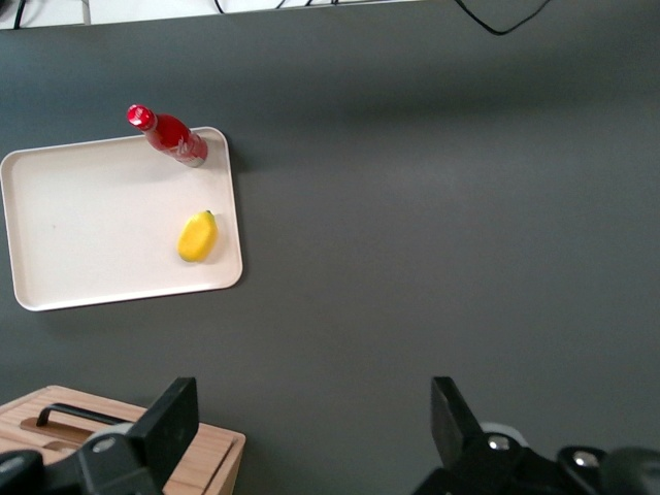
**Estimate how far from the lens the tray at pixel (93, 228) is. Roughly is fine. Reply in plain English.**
Roughly 65 cm.

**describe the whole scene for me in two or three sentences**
a dark gray table has a pale rectangular tray on it, with a red bottle at its top right corner and a small yellow fruit-like item lower down. at the bottom left there's a wooden box-like object with a black handle, and black robot gripper parts poke in along the bottom edge. a few black cables show against a white area at the top.

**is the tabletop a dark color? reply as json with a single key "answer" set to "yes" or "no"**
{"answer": "yes"}

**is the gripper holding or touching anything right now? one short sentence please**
it doesn't look like the gripper is holding anything.

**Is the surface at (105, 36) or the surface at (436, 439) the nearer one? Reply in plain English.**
Looks like the surface at (436, 439).

